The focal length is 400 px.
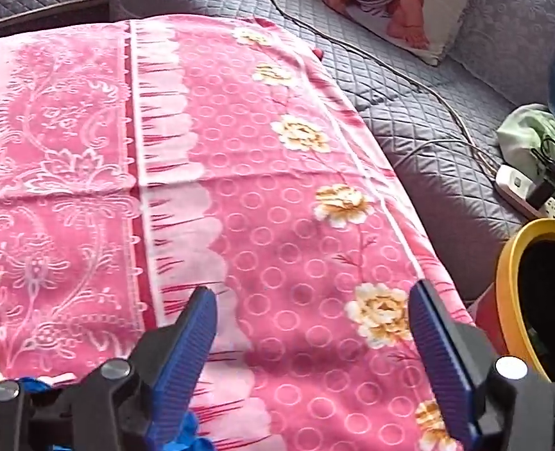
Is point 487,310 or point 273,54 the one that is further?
point 273,54

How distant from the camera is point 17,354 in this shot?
18.6 centimetres

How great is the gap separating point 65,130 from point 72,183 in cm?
5.8

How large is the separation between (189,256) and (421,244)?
185 mm

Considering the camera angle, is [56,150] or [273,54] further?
[273,54]

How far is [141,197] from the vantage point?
266mm

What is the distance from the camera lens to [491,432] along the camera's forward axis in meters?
0.062

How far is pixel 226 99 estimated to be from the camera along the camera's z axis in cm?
34.2

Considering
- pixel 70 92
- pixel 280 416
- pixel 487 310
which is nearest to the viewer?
pixel 280 416

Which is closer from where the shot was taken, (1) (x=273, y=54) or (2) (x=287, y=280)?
(2) (x=287, y=280)

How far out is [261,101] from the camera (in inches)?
13.70

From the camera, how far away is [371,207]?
0.302 meters

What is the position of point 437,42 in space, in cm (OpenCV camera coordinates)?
(40.2, -46.5, 86.7)

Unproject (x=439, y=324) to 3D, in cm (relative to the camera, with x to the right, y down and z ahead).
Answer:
(4.3, 2.7, 9.7)

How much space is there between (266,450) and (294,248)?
132mm

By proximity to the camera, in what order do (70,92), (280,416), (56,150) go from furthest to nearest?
(70,92), (56,150), (280,416)

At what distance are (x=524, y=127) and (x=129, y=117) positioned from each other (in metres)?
0.712

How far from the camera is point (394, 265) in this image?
10.67 inches

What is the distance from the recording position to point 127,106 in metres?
0.313

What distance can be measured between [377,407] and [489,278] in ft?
1.391

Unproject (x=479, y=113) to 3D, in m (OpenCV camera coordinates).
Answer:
(0.450, -0.247, 0.773)

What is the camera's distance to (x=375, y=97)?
68.0 centimetres

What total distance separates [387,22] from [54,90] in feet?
2.785
